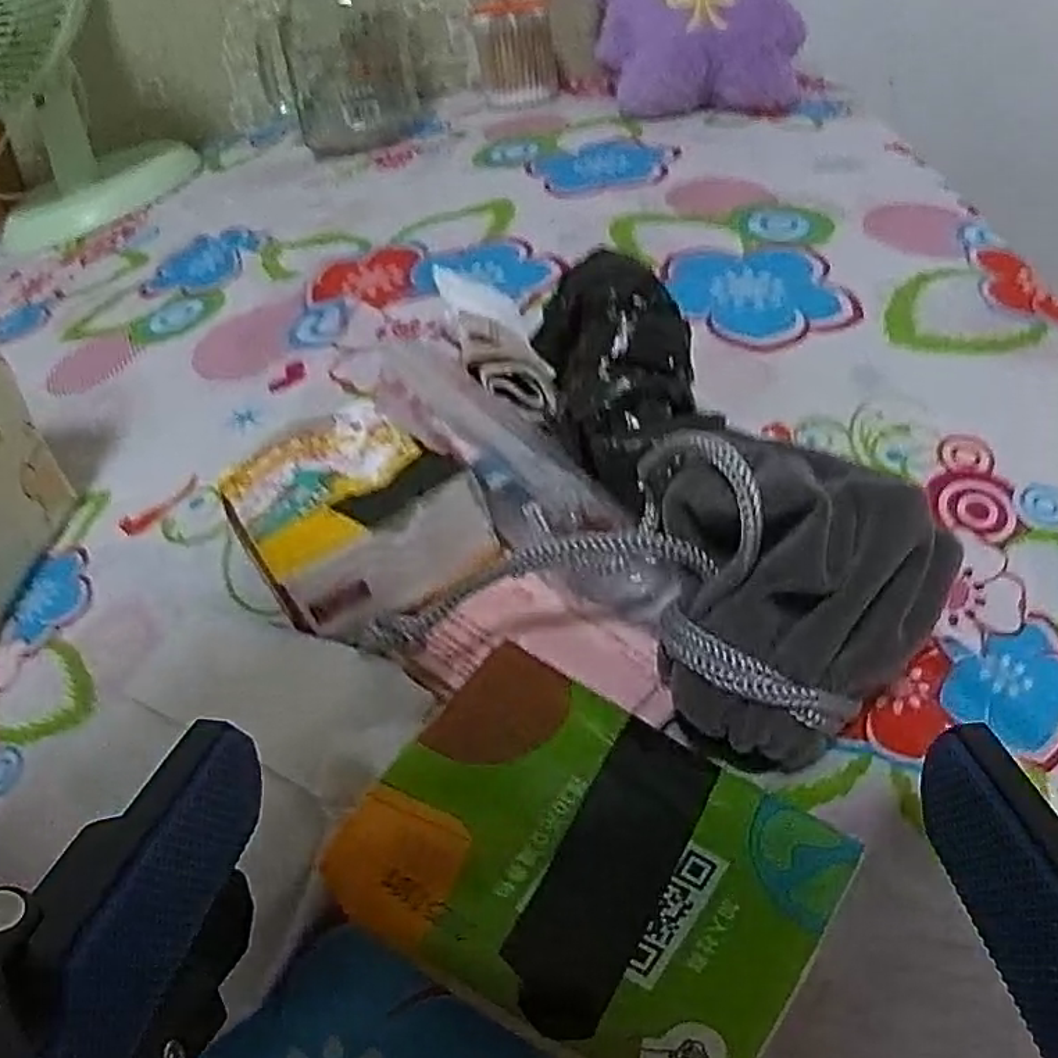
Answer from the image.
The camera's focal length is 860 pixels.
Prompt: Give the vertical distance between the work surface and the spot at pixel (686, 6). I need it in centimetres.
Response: 7.2

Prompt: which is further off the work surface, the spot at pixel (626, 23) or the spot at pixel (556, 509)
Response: spot at pixel (626, 23)

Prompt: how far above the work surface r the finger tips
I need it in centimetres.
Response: 4.1

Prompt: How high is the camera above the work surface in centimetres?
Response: 15.2

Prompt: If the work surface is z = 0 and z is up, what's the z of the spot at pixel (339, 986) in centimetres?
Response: 0.0

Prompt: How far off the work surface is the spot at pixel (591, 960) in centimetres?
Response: 3.0

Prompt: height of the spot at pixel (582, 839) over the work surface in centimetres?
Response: 3.4

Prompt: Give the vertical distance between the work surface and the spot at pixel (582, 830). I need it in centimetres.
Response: 3.4

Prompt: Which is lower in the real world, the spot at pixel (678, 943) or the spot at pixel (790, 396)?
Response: spot at pixel (790, 396)

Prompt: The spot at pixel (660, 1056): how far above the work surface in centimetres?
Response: 2.4

